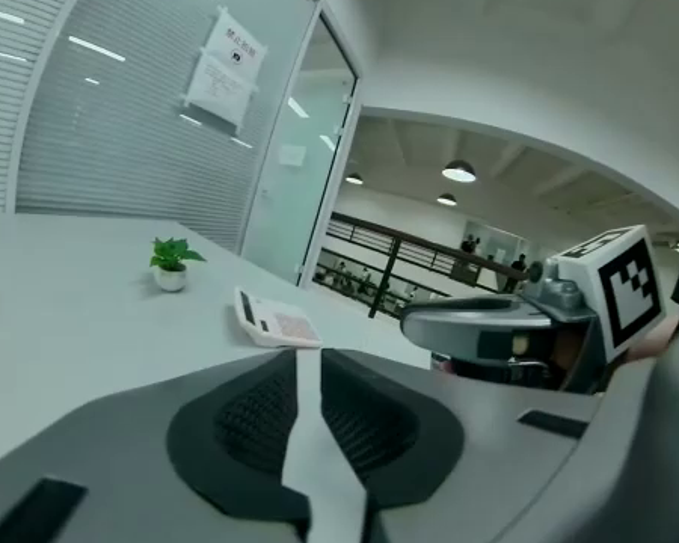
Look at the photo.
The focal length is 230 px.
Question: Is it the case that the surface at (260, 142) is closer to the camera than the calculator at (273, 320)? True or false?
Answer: False.

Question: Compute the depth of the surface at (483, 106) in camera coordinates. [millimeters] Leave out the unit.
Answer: 1690

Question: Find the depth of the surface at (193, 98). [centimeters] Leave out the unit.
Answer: 64.9

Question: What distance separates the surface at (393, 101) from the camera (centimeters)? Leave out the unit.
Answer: 194.8

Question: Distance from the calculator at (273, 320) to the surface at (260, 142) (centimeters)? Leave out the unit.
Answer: 114.9

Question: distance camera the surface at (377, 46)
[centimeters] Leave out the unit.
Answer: 184.2

